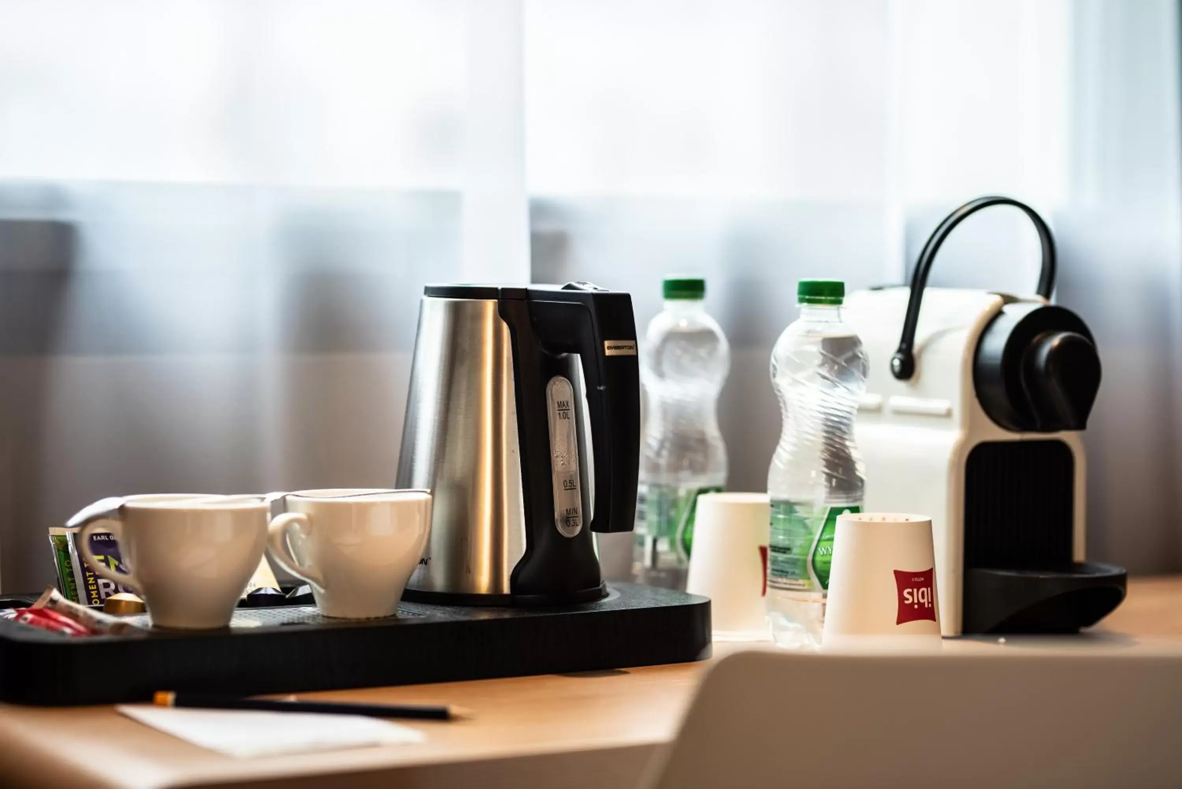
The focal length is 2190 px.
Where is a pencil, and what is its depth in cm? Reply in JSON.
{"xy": [311, 708], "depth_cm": 113.1}
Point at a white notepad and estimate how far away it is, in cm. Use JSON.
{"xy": [271, 730], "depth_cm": 108.7}
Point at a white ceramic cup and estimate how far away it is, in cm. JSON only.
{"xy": [182, 553], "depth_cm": 118.5}
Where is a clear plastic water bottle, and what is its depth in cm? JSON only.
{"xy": [813, 460], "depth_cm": 154.9}
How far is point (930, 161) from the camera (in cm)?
176.5
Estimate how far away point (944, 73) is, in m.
1.762
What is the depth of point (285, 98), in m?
1.522
